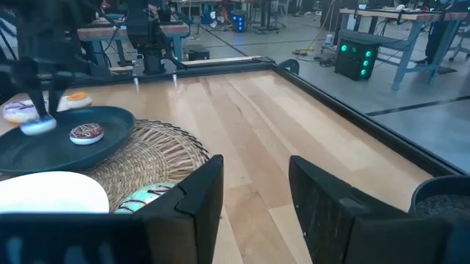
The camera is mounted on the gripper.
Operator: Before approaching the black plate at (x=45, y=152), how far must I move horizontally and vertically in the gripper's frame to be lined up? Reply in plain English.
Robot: It's 292 millimetres to the left and 97 millimetres down.
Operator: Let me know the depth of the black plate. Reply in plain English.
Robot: Approximately 353 millimetres.
